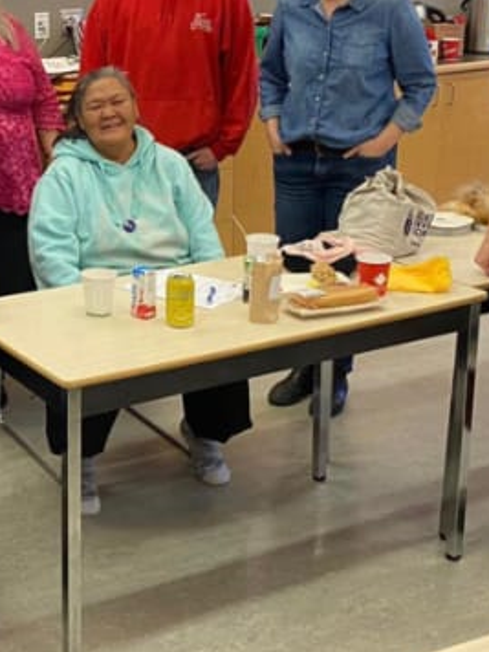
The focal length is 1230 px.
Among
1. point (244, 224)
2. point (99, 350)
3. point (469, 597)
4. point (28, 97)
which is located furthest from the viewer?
point (244, 224)

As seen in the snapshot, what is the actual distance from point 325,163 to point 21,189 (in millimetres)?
918

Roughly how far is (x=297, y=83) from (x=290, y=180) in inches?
12.0

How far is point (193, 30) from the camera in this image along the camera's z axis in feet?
12.1

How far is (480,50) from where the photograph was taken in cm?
600

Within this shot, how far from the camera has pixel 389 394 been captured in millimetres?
4262

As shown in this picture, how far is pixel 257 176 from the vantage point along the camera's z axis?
5246 millimetres

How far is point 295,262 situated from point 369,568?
788 millimetres

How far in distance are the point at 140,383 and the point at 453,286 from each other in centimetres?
94

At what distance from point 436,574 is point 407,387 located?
49.2 inches

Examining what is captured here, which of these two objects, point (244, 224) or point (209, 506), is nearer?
point (209, 506)

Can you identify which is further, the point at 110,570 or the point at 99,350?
the point at 110,570

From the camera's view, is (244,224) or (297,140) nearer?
(297,140)

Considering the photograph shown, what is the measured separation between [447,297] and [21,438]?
1.40m

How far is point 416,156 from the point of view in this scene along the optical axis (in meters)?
5.70

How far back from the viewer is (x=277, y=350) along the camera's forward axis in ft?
8.89

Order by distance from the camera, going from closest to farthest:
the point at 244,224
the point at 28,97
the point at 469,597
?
the point at 469,597 < the point at 28,97 < the point at 244,224

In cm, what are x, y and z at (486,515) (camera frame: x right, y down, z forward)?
(66, 52, 346)

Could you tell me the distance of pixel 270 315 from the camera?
2775 mm

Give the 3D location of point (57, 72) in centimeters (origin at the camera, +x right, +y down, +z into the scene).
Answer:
(-71, -96, 459)

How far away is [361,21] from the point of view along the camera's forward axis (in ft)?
11.7

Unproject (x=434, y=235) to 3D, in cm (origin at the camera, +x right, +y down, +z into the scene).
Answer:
(54, -26, 355)

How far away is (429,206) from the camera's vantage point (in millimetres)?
3239
